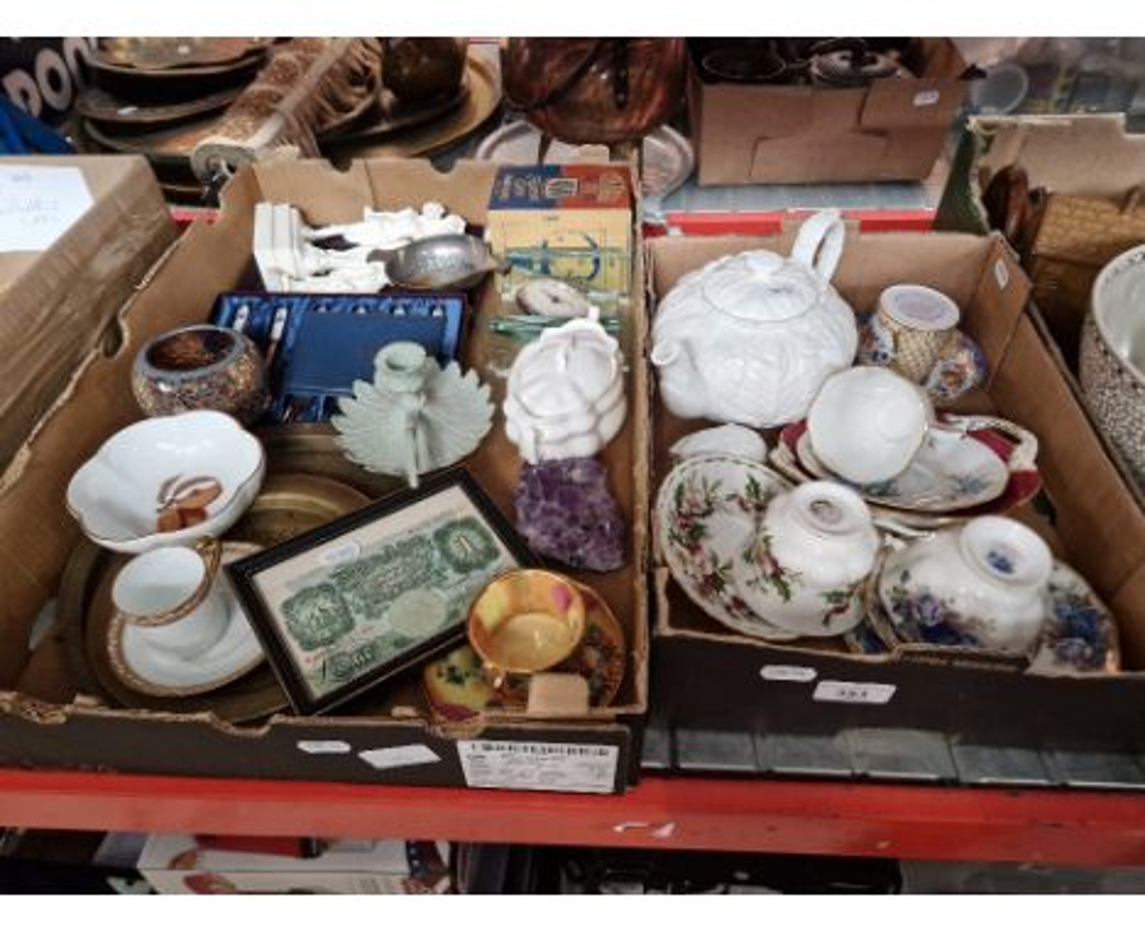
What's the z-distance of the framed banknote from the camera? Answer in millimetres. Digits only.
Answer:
695
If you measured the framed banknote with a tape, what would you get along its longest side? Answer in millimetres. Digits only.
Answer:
182
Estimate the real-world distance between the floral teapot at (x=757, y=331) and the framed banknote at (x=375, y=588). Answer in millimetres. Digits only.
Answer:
325
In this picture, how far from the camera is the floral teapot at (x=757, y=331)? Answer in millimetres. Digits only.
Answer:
749
